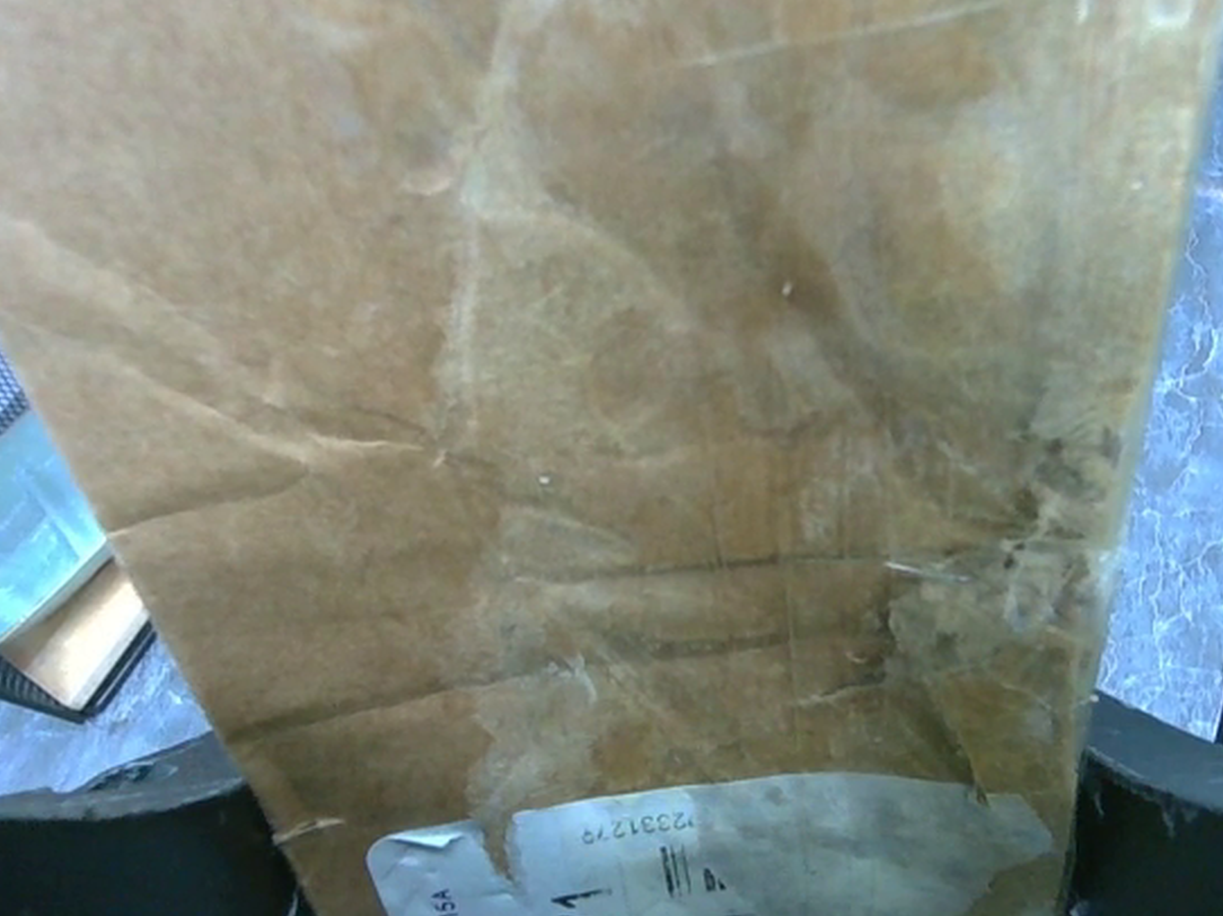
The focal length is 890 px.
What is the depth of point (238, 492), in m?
0.064
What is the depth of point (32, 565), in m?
0.445
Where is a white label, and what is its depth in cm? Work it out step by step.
Pixel: (698, 912)
Edge pixels: (384, 905), (971, 905)
Span in the image = 971 - 384 = 587 px
True span: about 5.5 cm
Depth = focal length * true span / span in the image = 890 * 5.5 / 587 = 8.3 cm
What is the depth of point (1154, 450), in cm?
32.8
